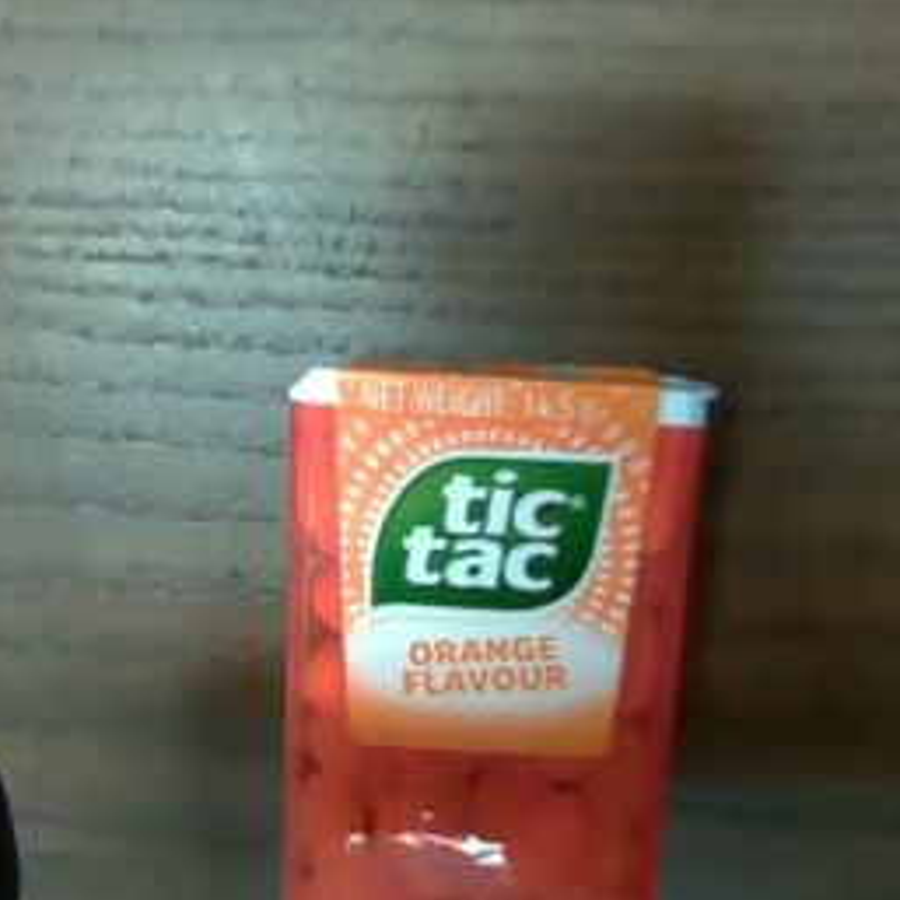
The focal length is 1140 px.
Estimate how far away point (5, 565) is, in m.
0.117
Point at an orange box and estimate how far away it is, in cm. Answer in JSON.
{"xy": [499, 478], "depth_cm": 9.8}
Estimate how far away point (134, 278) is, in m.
0.113
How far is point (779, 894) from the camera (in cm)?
12.3
